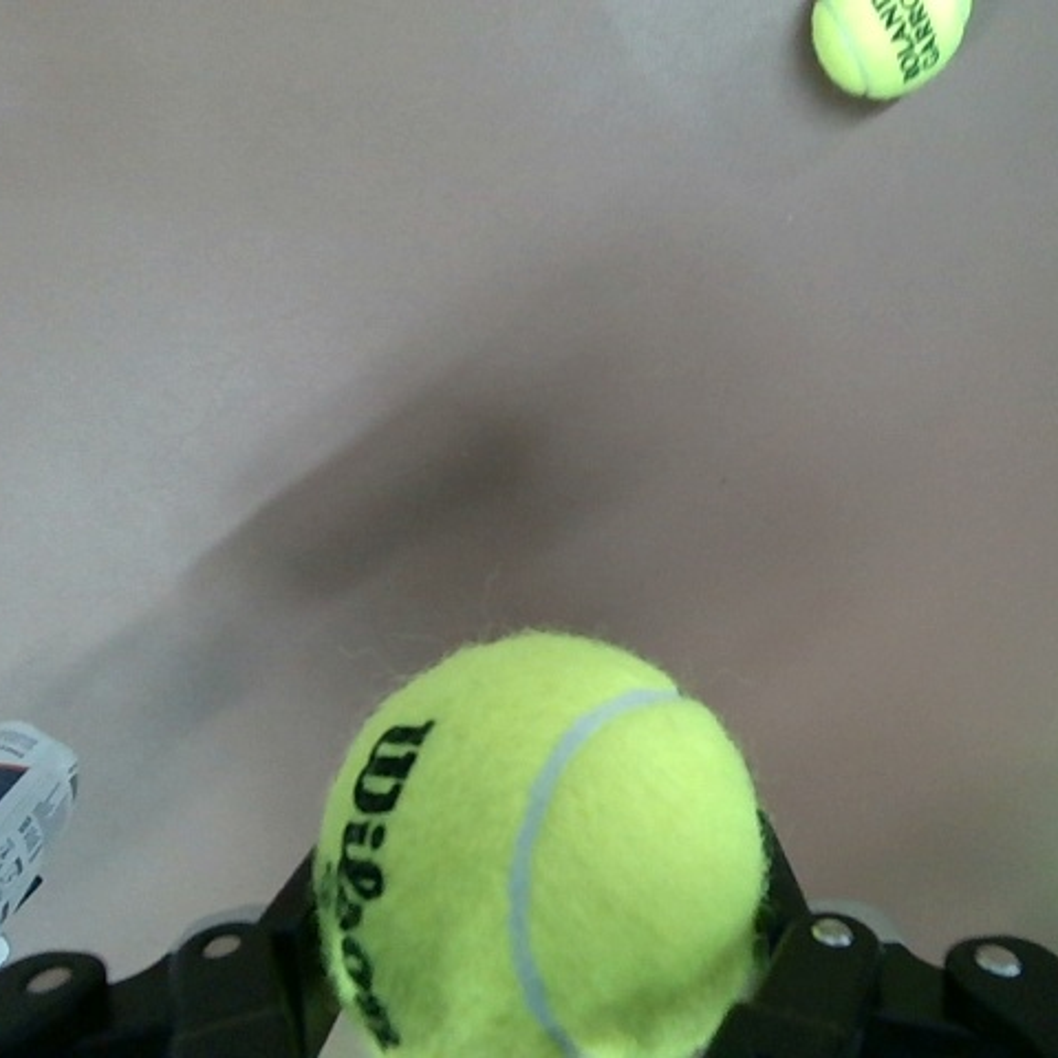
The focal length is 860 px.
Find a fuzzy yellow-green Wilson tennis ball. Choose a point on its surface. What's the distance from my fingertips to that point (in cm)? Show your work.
Where the fingertips would meet: pixel (550, 843), depth: about 16.4 cm
Fuzzy yellow-green Wilson tennis ball: pixel (541, 865), depth: about 11.3 cm
Forward = object depth - fingertip depth = 11.3 - 16.4 = -5.1 cm
Right of the fingertips: about 0.2 cm
Down from the fingertips: about -1.5 cm
Total distance = sqrt(forward^2 + right^2 + down^2) = sqrt((-5.1)^2 + 0.2^2 + (-1.5)^2) = 5.3 cm
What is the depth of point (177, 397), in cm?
51.1
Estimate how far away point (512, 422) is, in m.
0.51
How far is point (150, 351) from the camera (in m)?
0.50
